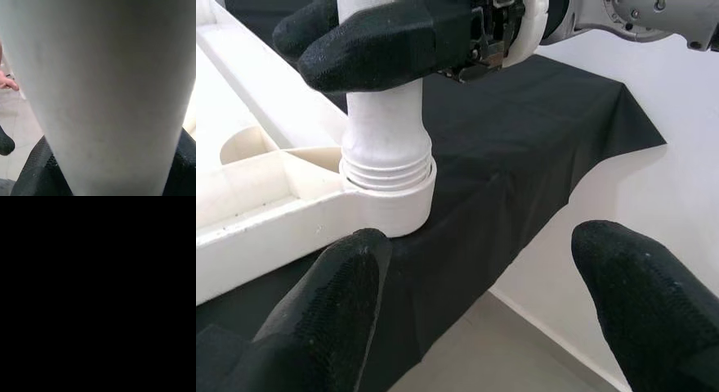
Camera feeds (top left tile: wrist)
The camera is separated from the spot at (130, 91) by 4.6 cm.
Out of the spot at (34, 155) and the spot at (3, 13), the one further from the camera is the spot at (34, 155).
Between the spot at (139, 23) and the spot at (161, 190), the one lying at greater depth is the spot at (161, 190).
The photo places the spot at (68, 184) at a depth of 6.3 cm.
